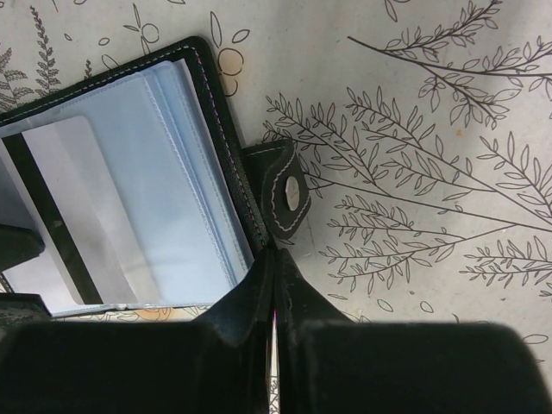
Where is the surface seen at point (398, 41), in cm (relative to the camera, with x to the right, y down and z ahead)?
(3.7, -5.0, 11.3)

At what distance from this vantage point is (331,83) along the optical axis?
0.122 meters

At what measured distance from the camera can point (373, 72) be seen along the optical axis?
0.118 metres

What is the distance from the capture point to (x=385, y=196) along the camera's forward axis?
0.131m

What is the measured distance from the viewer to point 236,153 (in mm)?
134

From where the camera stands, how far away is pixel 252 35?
124 mm

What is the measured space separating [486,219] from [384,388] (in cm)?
11.5

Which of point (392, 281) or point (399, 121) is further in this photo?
point (392, 281)

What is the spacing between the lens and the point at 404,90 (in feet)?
0.385

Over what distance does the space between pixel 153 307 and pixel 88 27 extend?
0.119m

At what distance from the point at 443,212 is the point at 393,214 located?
0.054 feet

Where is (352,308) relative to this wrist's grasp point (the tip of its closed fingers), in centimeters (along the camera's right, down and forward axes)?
(3.2, 2.1, 0.3)

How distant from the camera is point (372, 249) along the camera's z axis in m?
0.140

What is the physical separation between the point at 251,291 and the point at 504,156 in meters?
0.089

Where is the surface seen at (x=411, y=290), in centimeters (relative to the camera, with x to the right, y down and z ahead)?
(5.2, 3.2, 14.2)

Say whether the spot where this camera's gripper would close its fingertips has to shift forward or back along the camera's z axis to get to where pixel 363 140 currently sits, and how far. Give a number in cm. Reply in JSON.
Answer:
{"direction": "back", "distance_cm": 2.3}

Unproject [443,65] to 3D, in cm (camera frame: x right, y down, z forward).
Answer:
(5.1, -4.3, 11.2)

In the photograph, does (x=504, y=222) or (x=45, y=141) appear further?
(x=45, y=141)

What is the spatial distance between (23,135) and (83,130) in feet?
0.101

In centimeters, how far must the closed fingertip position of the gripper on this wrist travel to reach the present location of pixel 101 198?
7.5

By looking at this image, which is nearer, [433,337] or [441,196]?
[433,337]

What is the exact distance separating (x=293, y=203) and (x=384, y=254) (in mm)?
39

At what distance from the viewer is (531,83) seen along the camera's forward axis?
0.108 m

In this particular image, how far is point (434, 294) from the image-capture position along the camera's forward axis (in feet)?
0.460

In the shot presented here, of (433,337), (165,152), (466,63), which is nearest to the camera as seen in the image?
(433,337)

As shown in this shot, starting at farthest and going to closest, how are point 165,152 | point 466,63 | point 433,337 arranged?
1. point 165,152
2. point 466,63
3. point 433,337

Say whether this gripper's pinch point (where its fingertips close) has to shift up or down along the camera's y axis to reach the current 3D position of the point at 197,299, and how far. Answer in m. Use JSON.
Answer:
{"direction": "down", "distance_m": 0.020}
